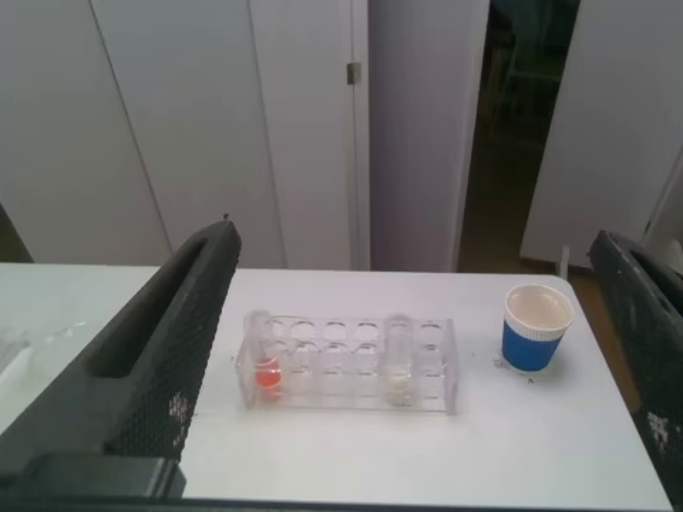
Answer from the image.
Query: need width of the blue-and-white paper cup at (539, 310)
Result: That'd be about 6.5 cm.
